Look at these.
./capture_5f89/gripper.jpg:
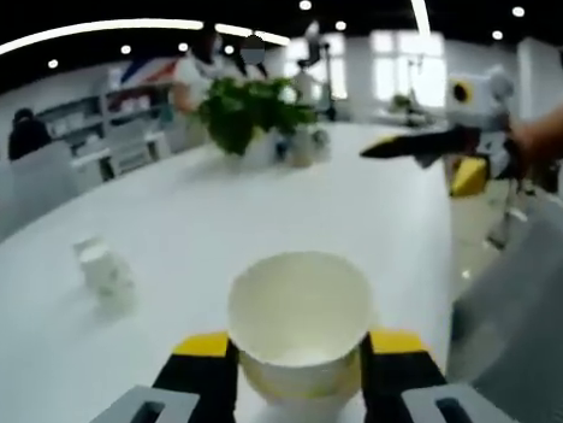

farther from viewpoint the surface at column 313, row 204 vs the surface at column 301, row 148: The surface at column 301, row 148
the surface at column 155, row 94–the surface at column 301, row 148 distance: 419.3 cm
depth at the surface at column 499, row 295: 18.3 cm
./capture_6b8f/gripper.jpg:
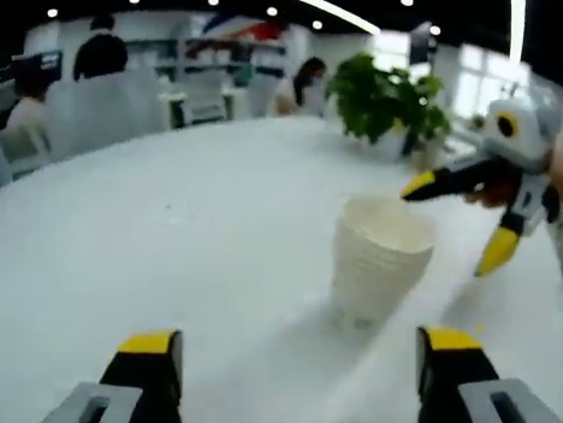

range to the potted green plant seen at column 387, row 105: 57.8 cm
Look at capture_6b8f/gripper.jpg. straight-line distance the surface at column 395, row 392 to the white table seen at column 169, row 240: 30.6 cm
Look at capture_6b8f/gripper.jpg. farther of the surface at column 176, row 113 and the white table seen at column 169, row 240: The surface at column 176, row 113
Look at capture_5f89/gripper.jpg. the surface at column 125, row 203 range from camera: 64.9 cm
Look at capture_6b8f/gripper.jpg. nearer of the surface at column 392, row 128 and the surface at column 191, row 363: The surface at column 191, row 363
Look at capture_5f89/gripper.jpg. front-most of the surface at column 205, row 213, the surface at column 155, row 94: The surface at column 205, row 213
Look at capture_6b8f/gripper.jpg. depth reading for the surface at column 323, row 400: 15.3 cm
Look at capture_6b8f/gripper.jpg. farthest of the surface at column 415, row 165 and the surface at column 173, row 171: The surface at column 415, row 165
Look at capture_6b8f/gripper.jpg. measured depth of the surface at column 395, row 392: 15.4 cm
